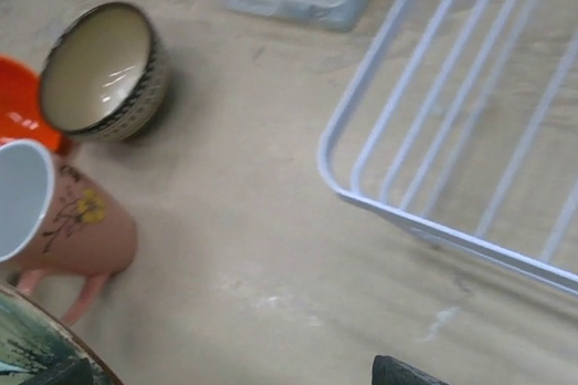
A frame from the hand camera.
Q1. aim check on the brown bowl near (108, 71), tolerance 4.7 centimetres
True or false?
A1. False.

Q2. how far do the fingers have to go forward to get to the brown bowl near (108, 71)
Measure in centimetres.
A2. 31.5 centimetres.

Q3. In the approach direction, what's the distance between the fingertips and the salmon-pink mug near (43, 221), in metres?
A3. 0.130 metres.

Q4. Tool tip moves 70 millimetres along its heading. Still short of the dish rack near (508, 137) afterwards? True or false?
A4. True.

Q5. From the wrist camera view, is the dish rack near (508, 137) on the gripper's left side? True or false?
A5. False.

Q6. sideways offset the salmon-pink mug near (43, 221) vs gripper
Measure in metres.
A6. Left 0.107 metres.

